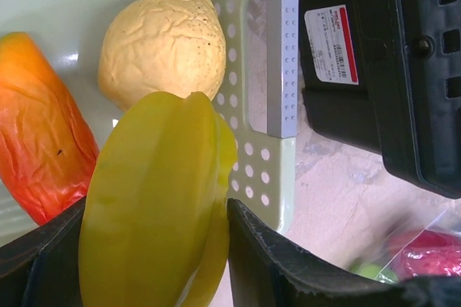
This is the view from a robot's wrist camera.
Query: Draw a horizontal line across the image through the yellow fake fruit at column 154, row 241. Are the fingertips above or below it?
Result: above
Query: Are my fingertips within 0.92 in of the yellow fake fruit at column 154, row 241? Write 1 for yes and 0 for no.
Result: 0
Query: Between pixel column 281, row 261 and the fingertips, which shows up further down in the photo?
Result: pixel column 281, row 261
